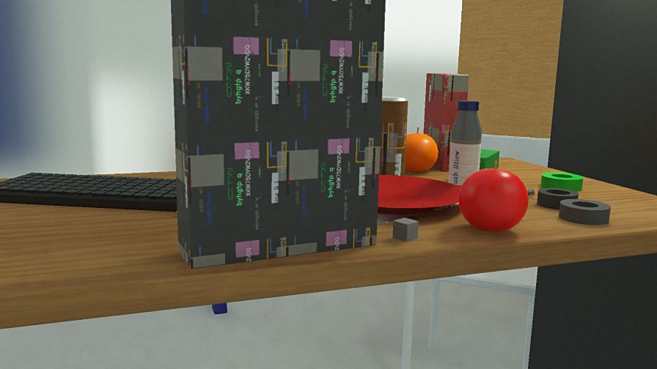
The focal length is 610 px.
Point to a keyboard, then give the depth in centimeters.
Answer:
(91, 191), 79.0 centimeters

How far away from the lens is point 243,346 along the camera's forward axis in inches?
92.54

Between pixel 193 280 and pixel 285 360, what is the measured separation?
1799mm

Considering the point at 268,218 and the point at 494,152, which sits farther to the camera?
the point at 494,152

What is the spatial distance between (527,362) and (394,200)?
1234 mm

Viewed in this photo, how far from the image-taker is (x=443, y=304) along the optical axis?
9.162 feet

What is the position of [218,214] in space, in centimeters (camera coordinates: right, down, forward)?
(-10.2, 2.8, 56.2)

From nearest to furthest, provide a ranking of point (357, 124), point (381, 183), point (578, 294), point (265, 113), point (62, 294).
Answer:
point (62, 294)
point (265, 113)
point (357, 124)
point (381, 183)
point (578, 294)

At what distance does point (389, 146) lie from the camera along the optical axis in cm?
97.0

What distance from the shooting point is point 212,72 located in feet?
1.75

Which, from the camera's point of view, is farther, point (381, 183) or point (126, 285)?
point (381, 183)

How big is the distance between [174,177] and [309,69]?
476 mm

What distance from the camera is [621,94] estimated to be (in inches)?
43.84

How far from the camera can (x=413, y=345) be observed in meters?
2.39

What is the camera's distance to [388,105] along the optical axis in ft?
3.14

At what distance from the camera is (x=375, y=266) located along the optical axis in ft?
1.98

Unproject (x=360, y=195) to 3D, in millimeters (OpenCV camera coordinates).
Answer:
(33, 12, 624)

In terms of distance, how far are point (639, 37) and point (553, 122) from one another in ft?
0.86
